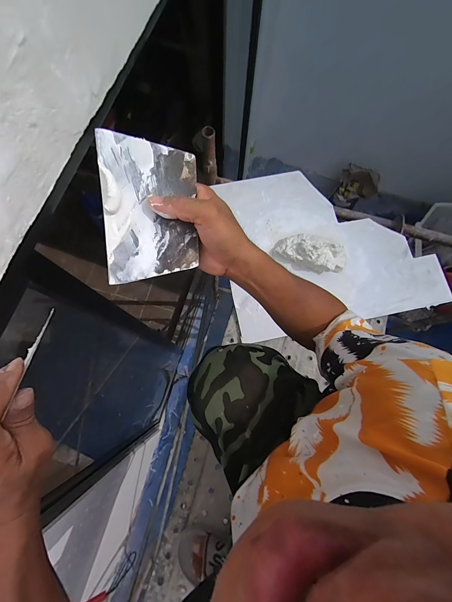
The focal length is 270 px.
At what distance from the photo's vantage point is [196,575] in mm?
583

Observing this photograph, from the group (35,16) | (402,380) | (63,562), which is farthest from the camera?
(63,562)

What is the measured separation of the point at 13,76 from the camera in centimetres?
31.0

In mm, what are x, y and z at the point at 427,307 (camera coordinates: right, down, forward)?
(588, 18, 791)

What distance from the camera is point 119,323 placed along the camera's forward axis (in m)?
2.383

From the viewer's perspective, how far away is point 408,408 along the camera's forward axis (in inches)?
7.68

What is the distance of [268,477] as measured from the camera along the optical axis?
11.43 inches

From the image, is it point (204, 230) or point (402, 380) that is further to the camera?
point (204, 230)

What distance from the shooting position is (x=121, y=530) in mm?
2181

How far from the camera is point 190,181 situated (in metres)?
0.284

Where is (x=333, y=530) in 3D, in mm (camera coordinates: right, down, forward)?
(30, 64, 76)

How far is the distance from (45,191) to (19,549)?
42.4 centimetres

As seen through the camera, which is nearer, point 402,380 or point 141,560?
point 402,380

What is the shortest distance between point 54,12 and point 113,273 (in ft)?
1.122

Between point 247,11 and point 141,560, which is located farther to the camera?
point 247,11

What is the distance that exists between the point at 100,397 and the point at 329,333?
227.0 centimetres

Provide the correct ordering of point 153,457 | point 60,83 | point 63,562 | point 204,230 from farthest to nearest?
point 153,457 > point 63,562 > point 60,83 > point 204,230

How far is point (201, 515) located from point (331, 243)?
2.468 ft

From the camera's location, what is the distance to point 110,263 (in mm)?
279

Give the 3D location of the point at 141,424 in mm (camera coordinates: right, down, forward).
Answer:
(-758, 1103, 2425)

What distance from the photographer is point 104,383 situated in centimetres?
222.7

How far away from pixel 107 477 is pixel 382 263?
4.782 feet

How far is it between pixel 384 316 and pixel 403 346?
57.6 cm
